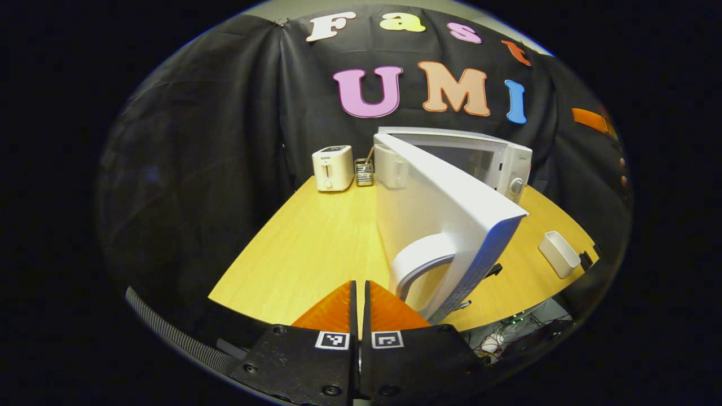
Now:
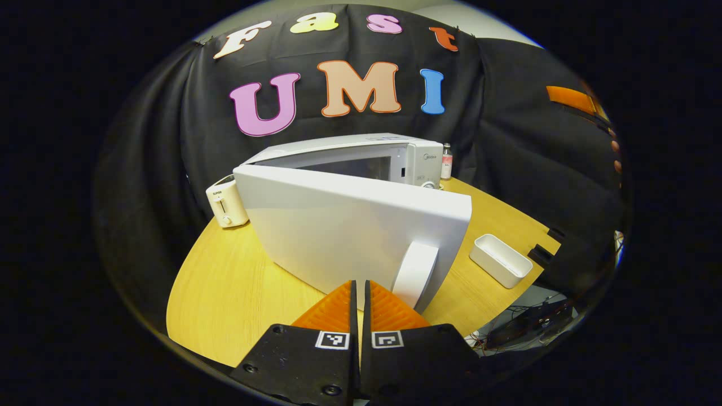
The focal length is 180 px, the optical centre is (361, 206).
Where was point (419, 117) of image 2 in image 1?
[505, 124]
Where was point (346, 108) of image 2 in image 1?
[444, 106]
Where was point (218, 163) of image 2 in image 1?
[317, 135]
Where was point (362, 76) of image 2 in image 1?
[457, 79]
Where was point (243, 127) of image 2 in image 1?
[347, 107]
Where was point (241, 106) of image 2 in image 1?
[345, 88]
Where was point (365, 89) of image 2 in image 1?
[460, 92]
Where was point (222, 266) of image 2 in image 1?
[321, 224]
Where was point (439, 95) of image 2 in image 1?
[521, 105]
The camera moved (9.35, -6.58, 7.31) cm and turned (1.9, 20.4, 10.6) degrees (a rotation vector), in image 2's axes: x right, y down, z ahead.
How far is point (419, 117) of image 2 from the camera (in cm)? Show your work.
Match in image 1: (505, 124)
Lens distortion: too large to triangulate
Depth by eye ≈ 70.8 cm
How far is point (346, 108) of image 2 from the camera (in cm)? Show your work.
Match in image 1: (444, 106)
Lens distortion: too large to triangulate
Depth by eye ≈ 62.0 cm
